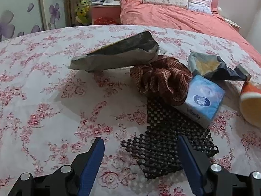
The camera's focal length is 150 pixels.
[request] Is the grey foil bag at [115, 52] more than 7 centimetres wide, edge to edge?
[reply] no
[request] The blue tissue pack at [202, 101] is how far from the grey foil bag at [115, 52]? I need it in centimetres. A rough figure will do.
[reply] 12
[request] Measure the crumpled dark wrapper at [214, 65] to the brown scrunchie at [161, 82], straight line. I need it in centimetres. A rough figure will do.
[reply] 12
